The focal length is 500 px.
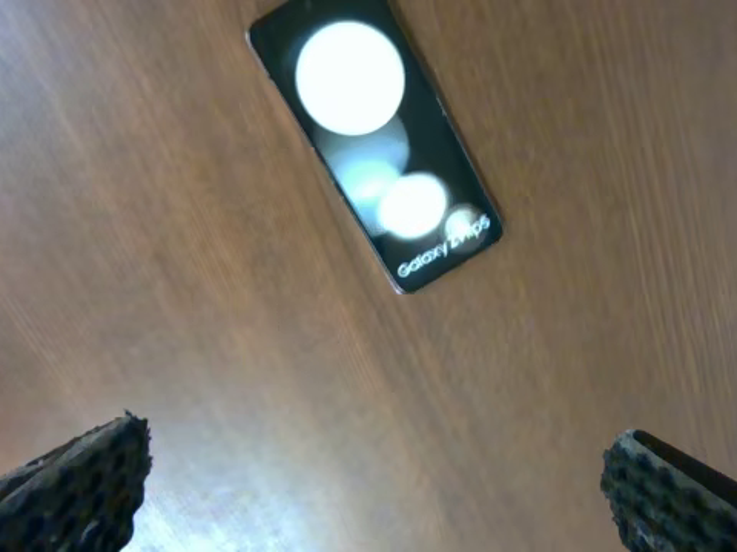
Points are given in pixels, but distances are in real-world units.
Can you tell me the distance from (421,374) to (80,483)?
245mm

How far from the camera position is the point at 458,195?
0.279 meters

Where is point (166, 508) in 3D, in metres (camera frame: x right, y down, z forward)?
(-0.124, 0.144, 0.311)

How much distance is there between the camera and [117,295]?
0.918 feet

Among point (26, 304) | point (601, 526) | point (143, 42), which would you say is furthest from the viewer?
point (601, 526)

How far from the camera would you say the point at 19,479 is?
0.070 metres

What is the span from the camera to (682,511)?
0.245 feet

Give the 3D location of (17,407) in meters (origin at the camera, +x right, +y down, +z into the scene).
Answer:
(-0.199, 0.075, 0.289)

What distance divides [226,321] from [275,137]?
10.7 cm

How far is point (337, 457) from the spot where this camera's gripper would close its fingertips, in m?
0.234

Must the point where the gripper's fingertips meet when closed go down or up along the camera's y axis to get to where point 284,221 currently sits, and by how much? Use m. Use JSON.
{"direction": "up", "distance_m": 0.064}

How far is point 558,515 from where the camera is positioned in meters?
0.339

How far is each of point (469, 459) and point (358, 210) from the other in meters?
0.177

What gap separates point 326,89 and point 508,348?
7.33 inches

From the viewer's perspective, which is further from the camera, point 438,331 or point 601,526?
point 601,526

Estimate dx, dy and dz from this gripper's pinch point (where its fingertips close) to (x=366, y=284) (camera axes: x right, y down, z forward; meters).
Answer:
(-0.004, -0.029, 0.196)

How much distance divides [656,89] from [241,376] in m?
0.295

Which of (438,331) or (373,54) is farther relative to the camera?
(438,331)

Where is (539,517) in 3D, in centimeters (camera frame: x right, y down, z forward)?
(11.8, 16.7, 33.8)

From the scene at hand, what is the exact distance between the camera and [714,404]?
0.332 metres

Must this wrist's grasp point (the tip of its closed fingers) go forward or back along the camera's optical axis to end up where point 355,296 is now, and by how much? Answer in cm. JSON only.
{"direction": "forward", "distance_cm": 19.7}

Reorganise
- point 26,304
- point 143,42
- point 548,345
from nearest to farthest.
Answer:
point 143,42
point 26,304
point 548,345

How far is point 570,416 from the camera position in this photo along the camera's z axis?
323 millimetres

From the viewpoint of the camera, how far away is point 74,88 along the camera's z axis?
0.838 ft

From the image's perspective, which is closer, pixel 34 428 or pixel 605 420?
pixel 34 428

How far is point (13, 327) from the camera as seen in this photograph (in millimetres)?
279

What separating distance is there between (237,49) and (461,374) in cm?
22.4
